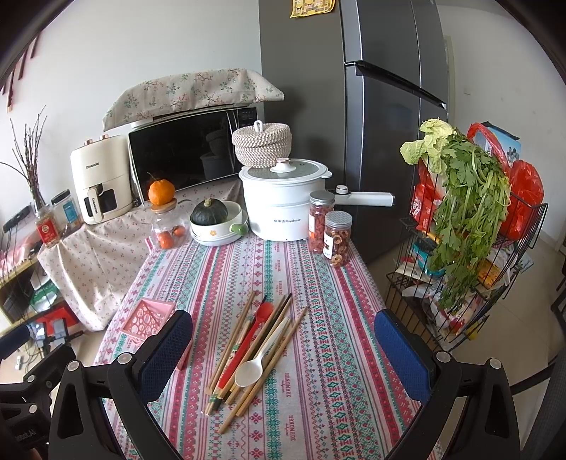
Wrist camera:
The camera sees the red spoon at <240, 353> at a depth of 32.1cm.
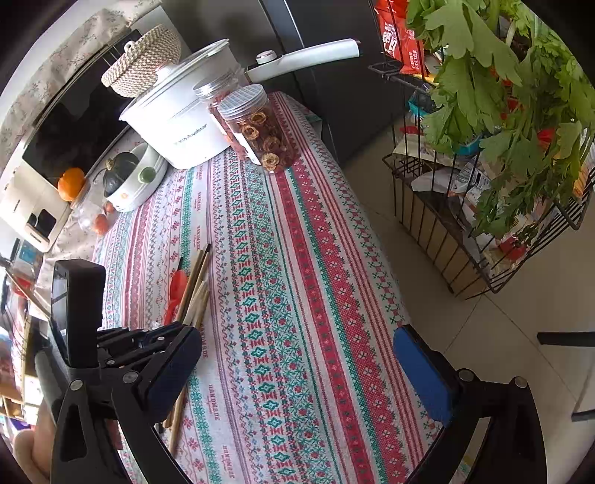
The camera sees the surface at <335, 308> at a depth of 19.9cm.
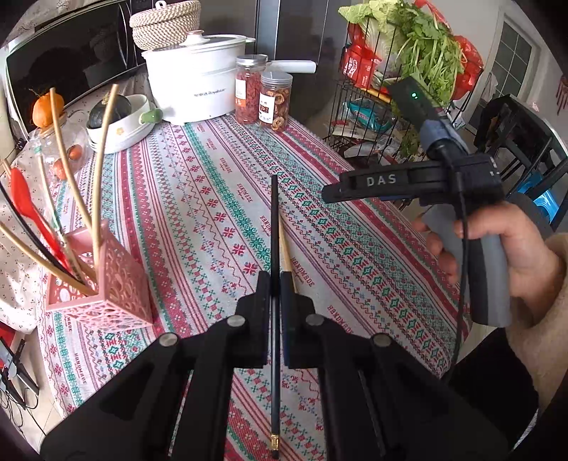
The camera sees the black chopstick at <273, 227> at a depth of 14.8cm.
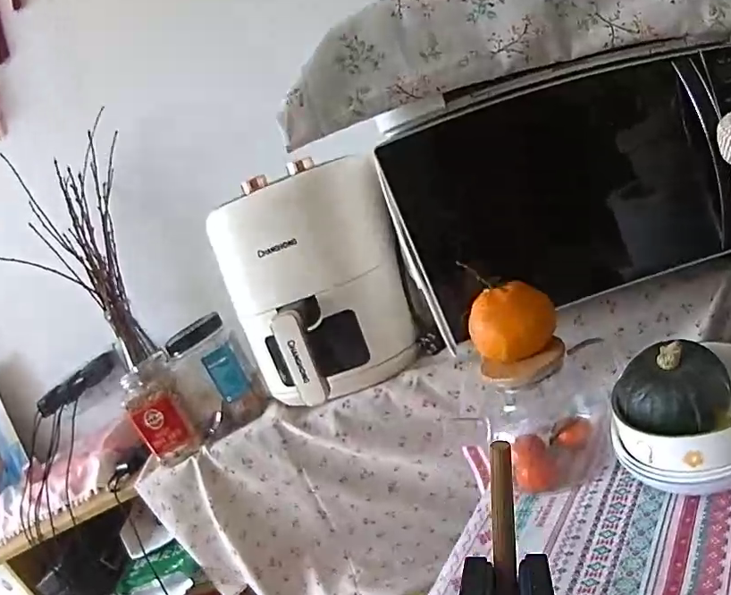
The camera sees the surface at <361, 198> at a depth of 70.0cm.
